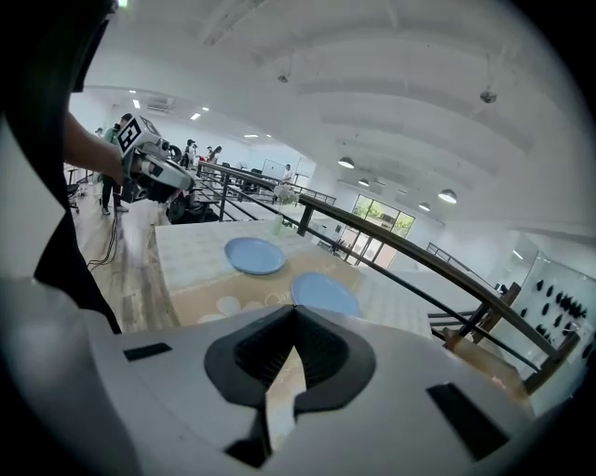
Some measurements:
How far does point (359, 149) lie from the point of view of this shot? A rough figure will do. 410cm
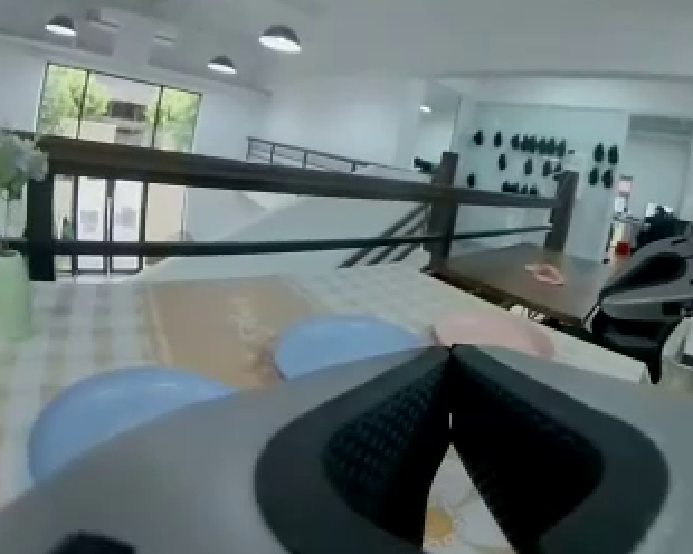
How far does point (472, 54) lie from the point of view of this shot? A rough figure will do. 275cm
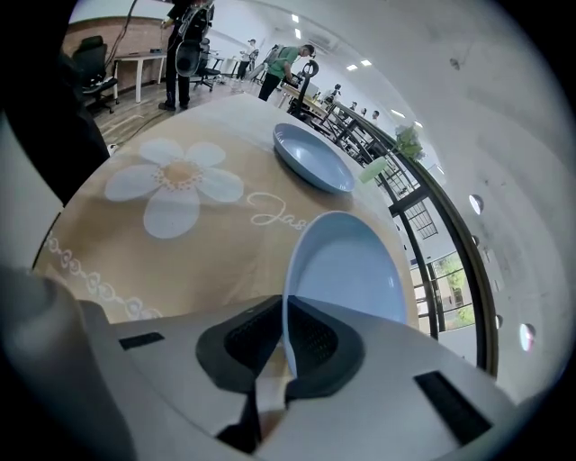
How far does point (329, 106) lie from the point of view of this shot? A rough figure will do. 182cm
